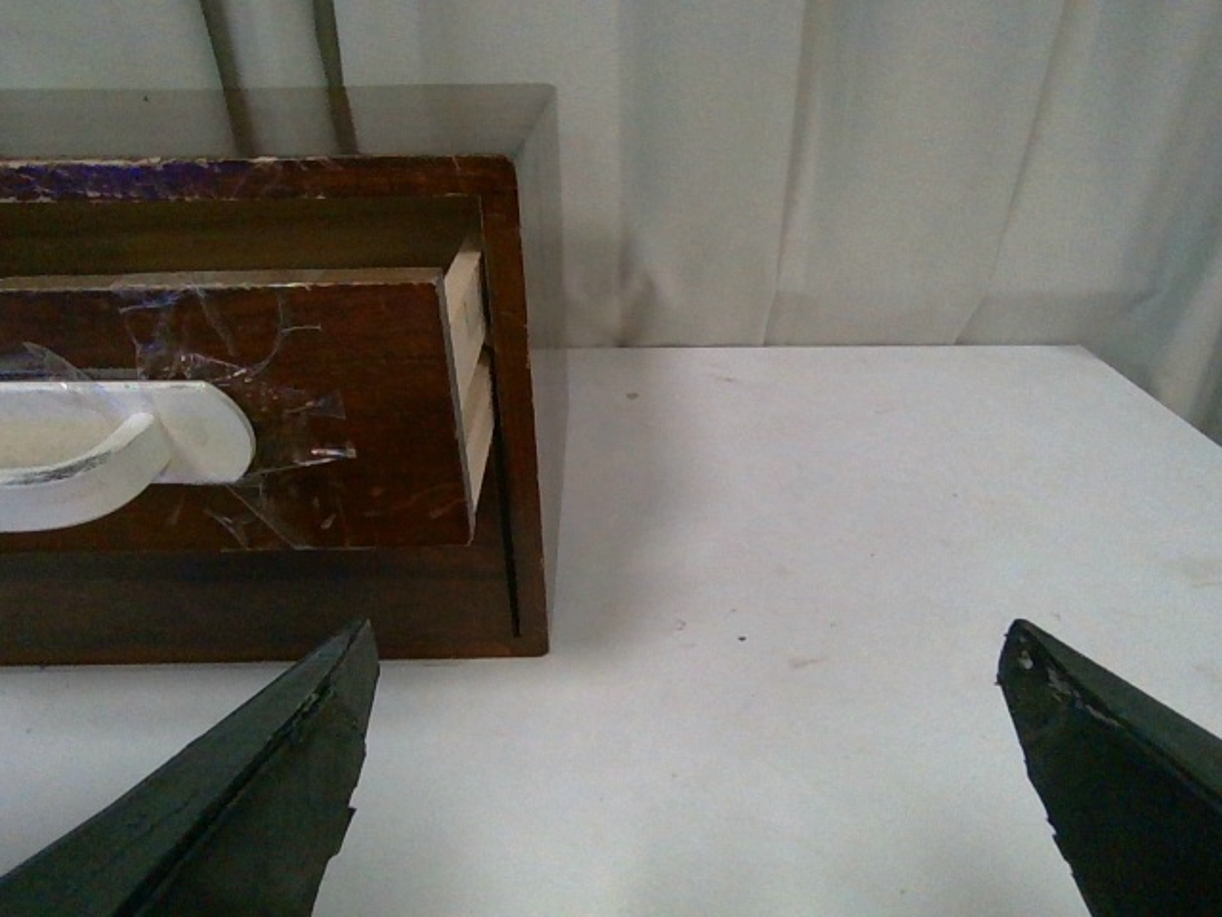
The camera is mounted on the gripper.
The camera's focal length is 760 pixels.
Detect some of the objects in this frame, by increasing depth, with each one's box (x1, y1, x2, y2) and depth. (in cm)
- brown wooden drawer box: [0, 86, 563, 663], 18.1 cm
- white curtain: [0, 0, 1222, 437], 54.9 cm

